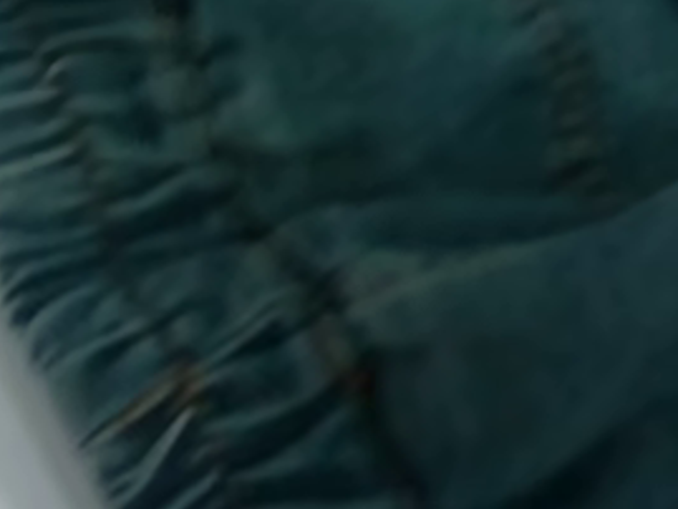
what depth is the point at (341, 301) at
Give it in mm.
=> 242 millimetres
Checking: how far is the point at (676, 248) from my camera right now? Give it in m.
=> 0.256 metres
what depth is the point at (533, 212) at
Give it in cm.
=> 26.2 centimetres
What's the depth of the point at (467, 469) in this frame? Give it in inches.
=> 9.2 inches
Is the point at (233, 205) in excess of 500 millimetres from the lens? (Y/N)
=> N
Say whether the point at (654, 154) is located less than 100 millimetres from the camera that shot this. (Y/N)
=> N
